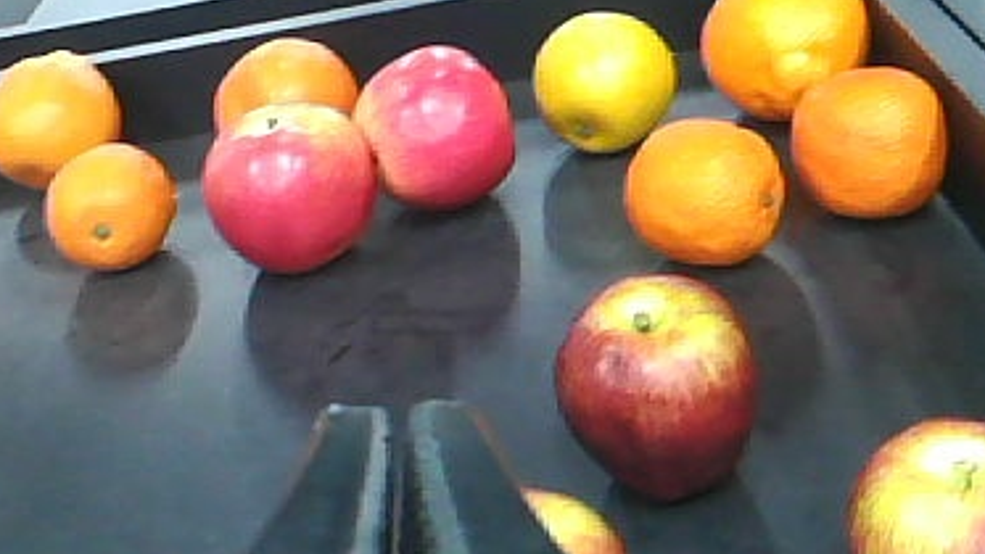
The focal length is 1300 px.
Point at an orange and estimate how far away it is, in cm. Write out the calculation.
Pixel: (701, 185)
Opposite edges: (624, 192), (782, 192)
Span in the image = 782 − 624 = 158 px
Real span ≈ 7.4 cm
Distance from the camera = focal length × real span ÷ span in the image = 1300 × 7.4 ÷ 158 = 60.9 cm
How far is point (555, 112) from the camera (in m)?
0.77
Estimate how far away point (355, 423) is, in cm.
11.8
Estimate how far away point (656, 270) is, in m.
0.66
